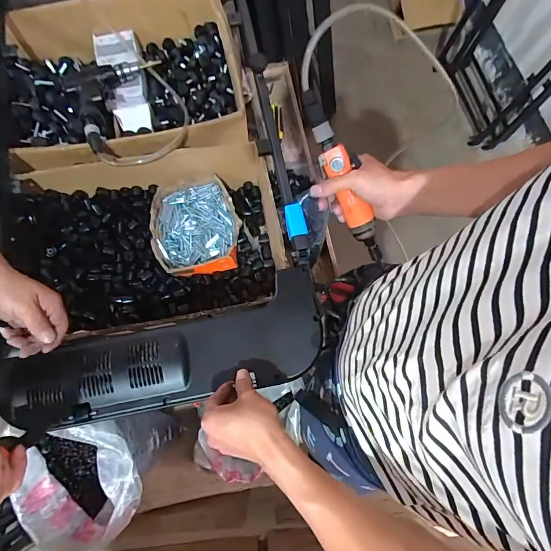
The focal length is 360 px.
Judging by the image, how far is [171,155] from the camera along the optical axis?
0.687 meters

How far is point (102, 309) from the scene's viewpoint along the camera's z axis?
2.202 ft

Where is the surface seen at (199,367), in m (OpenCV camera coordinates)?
(-0.109, 0.134, 0.514)

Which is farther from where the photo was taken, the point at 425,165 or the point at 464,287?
the point at 425,165

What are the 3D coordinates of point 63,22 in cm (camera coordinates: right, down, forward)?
(-46.6, -55.4, 82.5)

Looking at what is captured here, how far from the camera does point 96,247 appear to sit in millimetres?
721

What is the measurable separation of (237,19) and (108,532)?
964 mm

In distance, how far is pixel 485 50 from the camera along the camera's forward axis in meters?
1.966

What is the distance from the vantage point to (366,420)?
385 mm

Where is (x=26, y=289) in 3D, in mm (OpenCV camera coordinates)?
(-332, 19, 477)

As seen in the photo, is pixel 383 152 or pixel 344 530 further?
pixel 383 152

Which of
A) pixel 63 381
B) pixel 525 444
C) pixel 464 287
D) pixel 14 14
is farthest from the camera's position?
pixel 14 14

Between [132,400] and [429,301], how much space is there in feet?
1.348

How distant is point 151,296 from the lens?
0.696 m

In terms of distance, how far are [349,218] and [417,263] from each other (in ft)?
0.586

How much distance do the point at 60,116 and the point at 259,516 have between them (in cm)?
98.9

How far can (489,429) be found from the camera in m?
0.205

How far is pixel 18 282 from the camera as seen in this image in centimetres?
47.7

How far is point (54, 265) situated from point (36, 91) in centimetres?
40.6

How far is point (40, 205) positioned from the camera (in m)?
0.708

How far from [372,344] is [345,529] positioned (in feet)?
0.569

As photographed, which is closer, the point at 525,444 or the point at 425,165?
the point at 525,444

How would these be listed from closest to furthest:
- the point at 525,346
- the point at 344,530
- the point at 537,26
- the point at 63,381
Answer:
the point at 525,346, the point at 344,530, the point at 63,381, the point at 537,26
